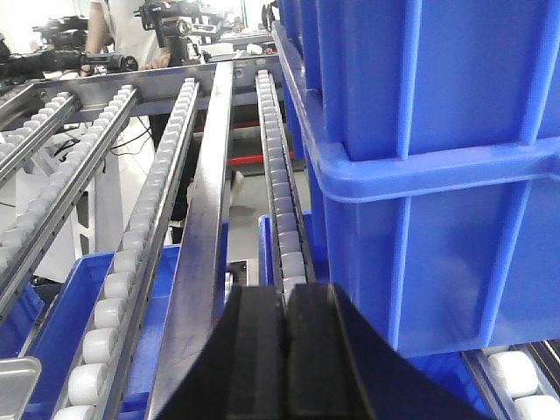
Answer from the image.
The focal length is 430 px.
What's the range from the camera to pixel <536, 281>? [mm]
It's roughly 282 millimetres from the lens.
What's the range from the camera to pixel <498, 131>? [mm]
Pixel <498, 131> sits about 229 millimetres away.
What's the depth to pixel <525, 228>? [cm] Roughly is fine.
About 25 centimetres.
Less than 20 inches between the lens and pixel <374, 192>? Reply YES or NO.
YES
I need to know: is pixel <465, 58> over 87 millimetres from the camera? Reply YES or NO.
YES
